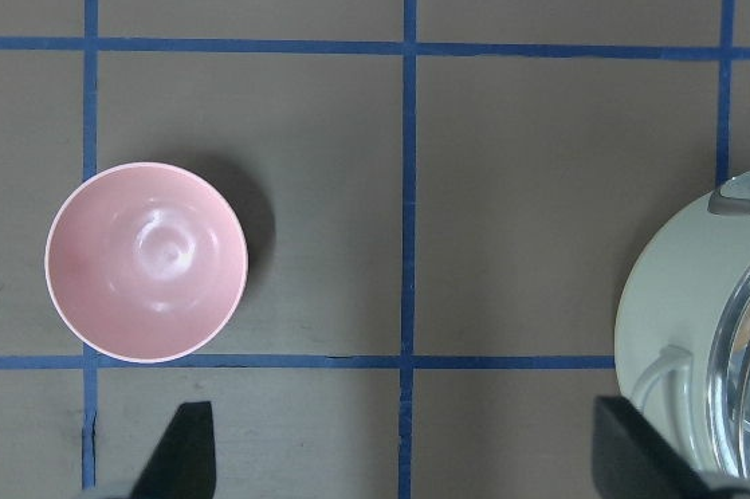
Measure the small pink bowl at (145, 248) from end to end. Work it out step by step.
Physical size ≈ 13.4 cm
Opposite edges: (62, 206), (228, 317)
Apparent size = √((228 − 62)² + (317 − 206)²) = 200 px
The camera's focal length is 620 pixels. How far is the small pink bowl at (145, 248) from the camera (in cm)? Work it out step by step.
Distance = focal length × physical size / apparent size = 620 × 13.4 / 200 = 41.5 cm
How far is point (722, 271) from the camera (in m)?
0.36
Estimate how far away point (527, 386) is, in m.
0.48
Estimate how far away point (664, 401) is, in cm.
37.1
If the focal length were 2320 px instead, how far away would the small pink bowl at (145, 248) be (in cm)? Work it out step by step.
Distance = focal length × physical size / apparent size = 2320 × 13.4 / 200 = 155.4 cm
